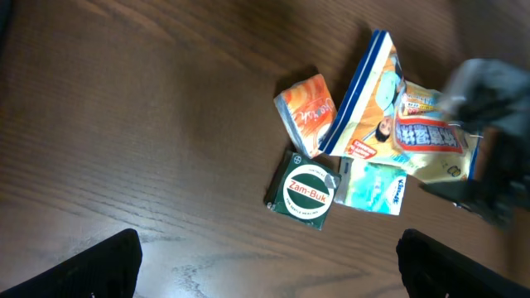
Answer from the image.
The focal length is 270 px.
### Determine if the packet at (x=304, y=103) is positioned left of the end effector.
nope

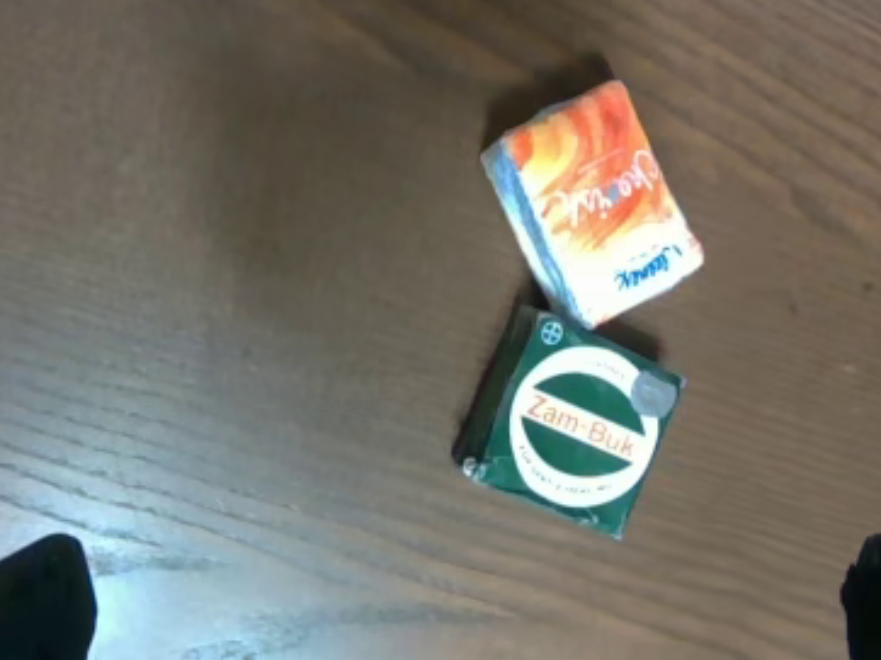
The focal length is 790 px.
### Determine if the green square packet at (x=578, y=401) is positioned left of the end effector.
nope

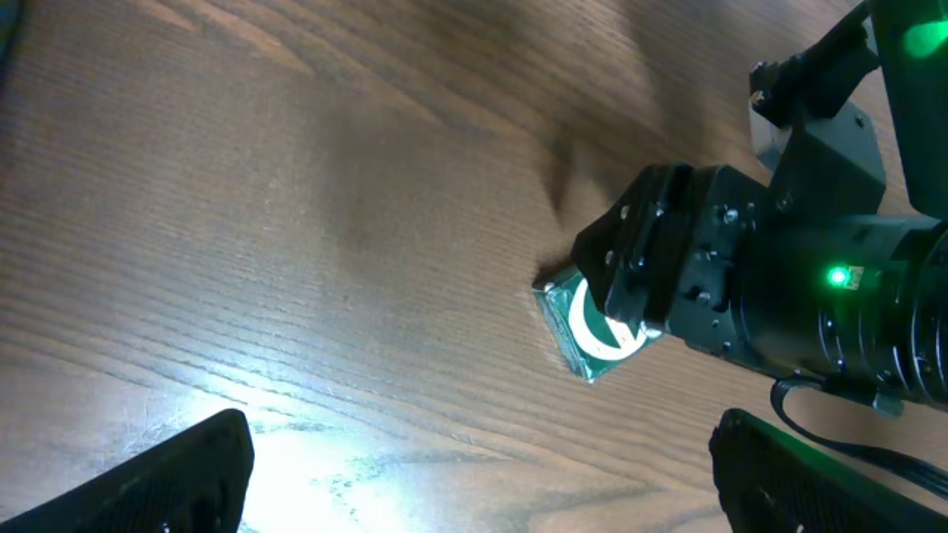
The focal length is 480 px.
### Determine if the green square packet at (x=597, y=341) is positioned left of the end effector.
nope

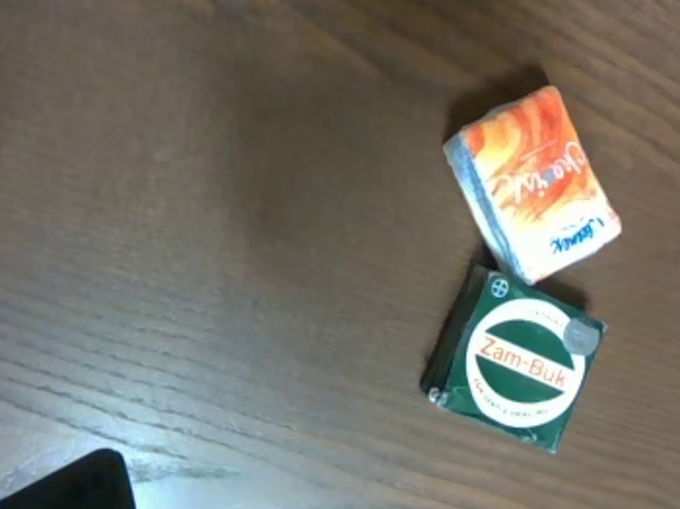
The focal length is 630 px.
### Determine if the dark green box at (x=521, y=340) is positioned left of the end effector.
nope

